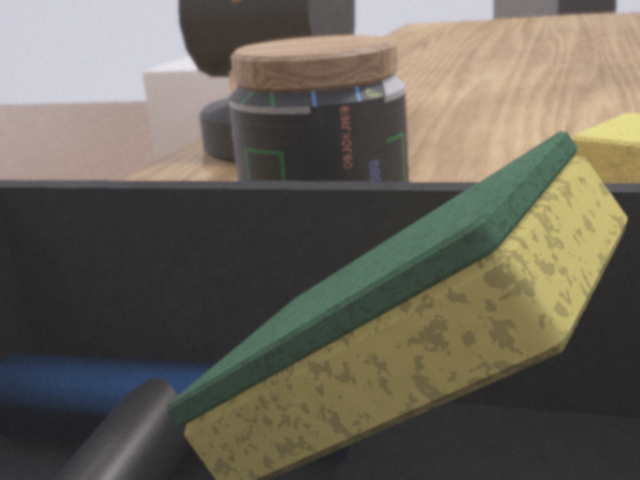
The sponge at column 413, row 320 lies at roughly 14.2 centimeters from the camera.
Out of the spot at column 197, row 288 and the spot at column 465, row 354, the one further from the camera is the spot at column 197, row 288.
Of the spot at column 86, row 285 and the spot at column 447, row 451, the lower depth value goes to the spot at column 447, row 451.
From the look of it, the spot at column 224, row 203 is 26.0 centimeters from the camera.
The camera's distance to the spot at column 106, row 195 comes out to 27.1 centimeters.
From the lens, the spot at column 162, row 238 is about 27.1 centimeters away.
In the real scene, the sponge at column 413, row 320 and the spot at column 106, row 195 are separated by 15.9 centimeters, point to point.
